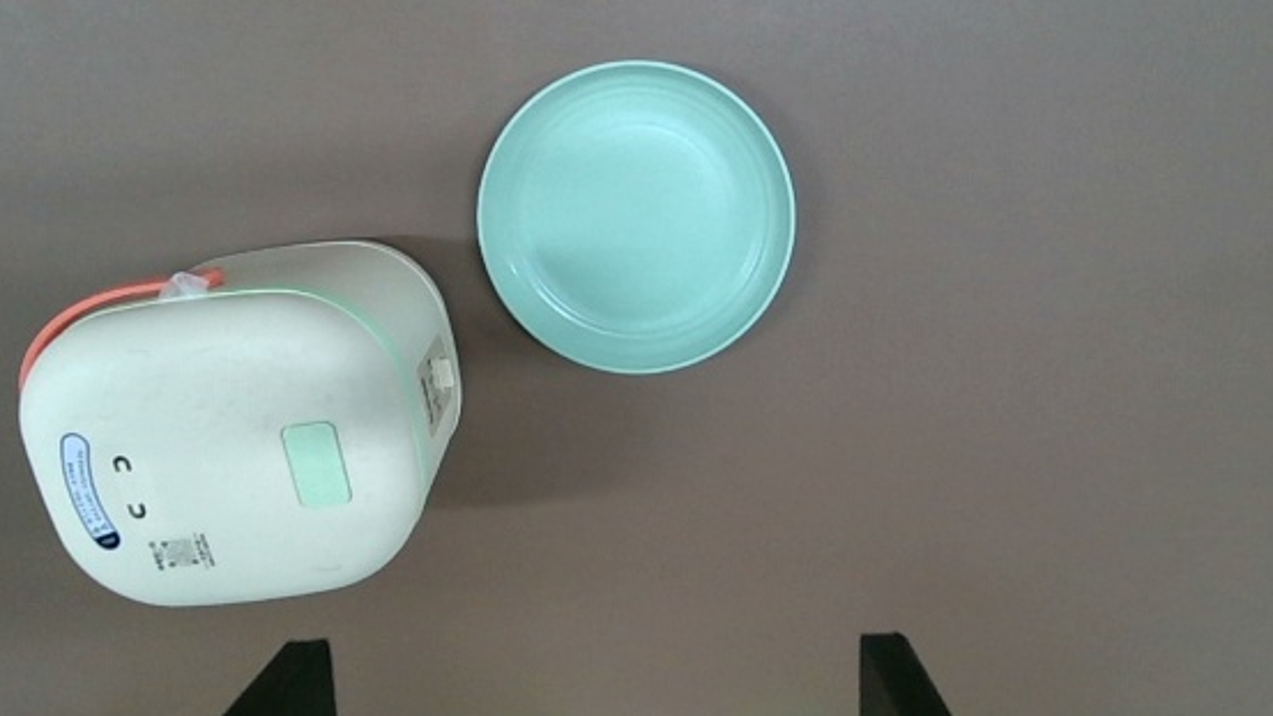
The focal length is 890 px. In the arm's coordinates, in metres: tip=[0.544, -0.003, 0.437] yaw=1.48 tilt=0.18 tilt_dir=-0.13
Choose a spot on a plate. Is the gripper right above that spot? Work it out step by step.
Plate: at (638, 194)
Spot straight below the gripper: (652, 197)
Offset right in the image ≈ -0.008 m
Offset up in the image ≈ 0.002 m
Image right, in the arm's axes = (cos(yaw), sin(yaw)) = (cos(1.48), sin(1.48)) = (0.091, 0.996)
Image up, in the arm's axes = (-sin(yaw), cos(yaw)) = (-0.996, 0.091)
Move = offset right × image right + offset up × image up = -0.008 × (0.091, 0.996) + 0.002 × (-0.996, 0.091) = (-0.003, -0.008) m
Target = tip + move = (0.544, -0.003) + (-0.003, -0.008) = (0.541, -0.011) m
Distance to move = √((-0.003)² + (-0.008)²) = 0.009 m
Lined up (within 0.02 m)? 0.009 < 0.02, so yes
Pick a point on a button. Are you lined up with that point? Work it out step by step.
Button: at (311, 445)
Spot straight below the gripper: (652, 197)
Offset right in the image ≈ -0.162 m
Offset up in the image ≈ -0.085 m
Image right, in the arm's axes = (cos(yaw), sin(yaw)) = (cos(1.48), sin(1.48)) = (0.091, 0.996)
Image up, in the arm's axes = (-sin(yaw), cos(yaw)) = (-0.996, 0.091)
Move = offset right × image right + offset up × image up = -0.162 × (0.091, 0.996) + (-0.085) × (-0.996, 0.091) = (0.070, -0.169) m
Target = tip + move = (0.544, -0.003) + (0.070, -0.169) = (0.614, -0.172) m
Distance to move = √(0.070² + (-0.169)²) = 0.183 m
Lined up (within 0.02 m)? 0.183 ≥ 0.02, so no
